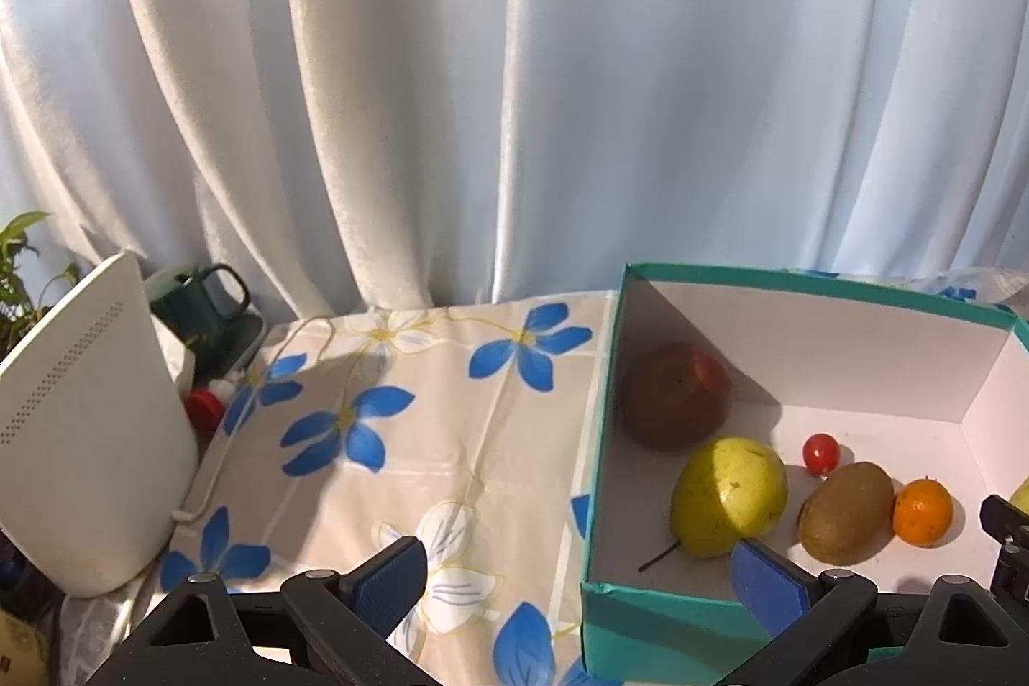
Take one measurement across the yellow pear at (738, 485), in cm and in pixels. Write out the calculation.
Actual span ≈ 6.8 cm
Edges: (670, 523), (783, 462)
Span in pixels = √((783 − 670)² + (523 − 462)²) = 128 px
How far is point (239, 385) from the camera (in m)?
0.405
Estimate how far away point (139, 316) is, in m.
0.281
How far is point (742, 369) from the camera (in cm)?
35.2
